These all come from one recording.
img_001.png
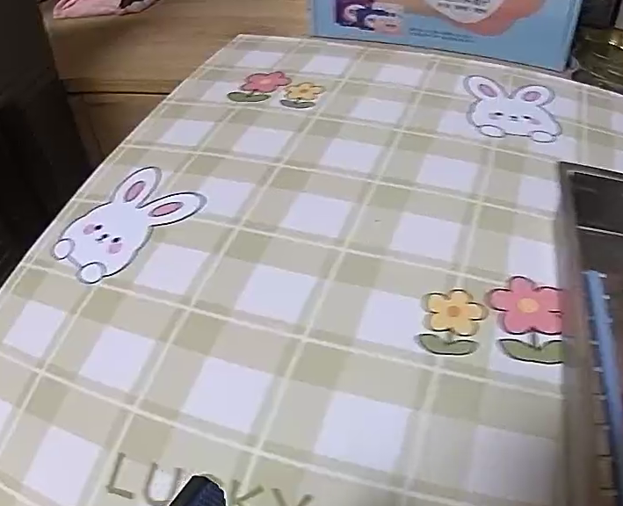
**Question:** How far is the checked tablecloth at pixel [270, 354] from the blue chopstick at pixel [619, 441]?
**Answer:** 168 millimetres

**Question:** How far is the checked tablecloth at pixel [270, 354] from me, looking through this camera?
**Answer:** 255 millimetres

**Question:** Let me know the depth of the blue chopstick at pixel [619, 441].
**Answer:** 199 millimetres

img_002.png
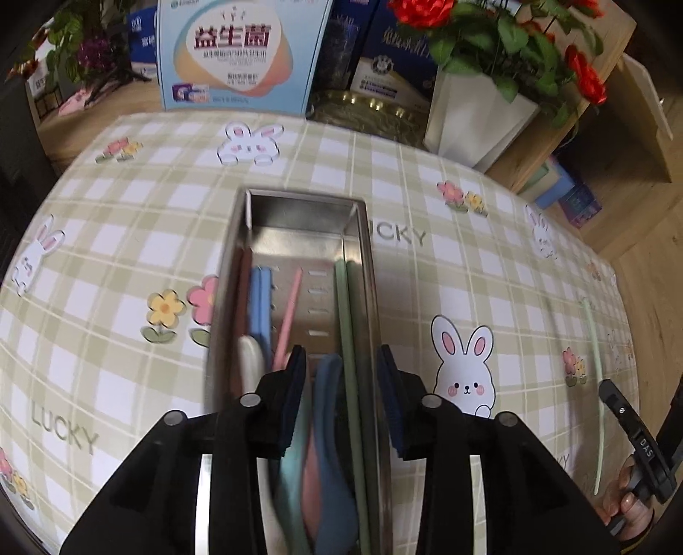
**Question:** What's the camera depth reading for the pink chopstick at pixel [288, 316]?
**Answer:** 172 millimetres

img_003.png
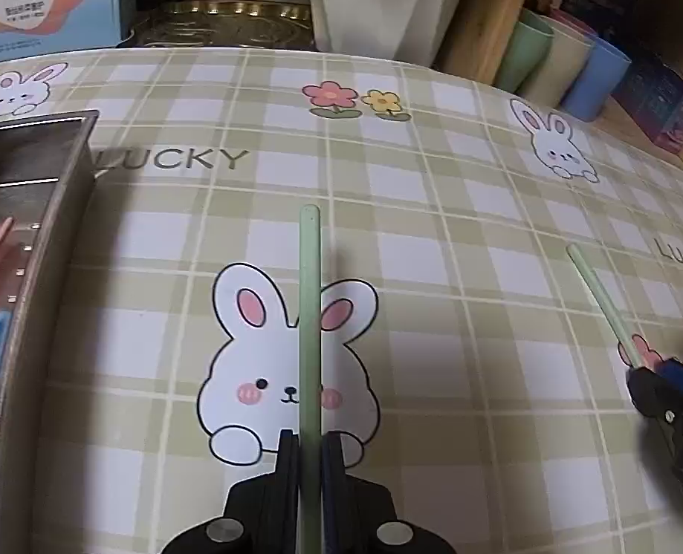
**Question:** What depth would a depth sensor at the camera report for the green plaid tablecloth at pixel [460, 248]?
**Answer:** 246 millimetres

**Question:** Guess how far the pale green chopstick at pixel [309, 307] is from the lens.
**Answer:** 152 millimetres

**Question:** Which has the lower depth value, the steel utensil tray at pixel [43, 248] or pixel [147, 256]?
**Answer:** the steel utensil tray at pixel [43, 248]

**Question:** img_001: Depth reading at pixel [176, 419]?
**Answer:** 236 millimetres

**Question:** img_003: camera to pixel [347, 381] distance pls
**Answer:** 180 millimetres

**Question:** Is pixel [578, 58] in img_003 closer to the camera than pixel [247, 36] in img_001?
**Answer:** yes

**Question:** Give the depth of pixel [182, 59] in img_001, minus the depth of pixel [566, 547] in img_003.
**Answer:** 423 millimetres

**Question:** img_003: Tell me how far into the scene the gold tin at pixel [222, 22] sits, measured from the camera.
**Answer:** 473 millimetres

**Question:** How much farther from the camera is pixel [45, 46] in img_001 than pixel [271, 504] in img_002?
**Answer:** 433 millimetres

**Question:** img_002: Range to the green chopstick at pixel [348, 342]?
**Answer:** 173 millimetres

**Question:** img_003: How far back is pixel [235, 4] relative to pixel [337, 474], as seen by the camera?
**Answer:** 406 millimetres

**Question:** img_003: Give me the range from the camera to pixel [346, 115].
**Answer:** 316 millimetres

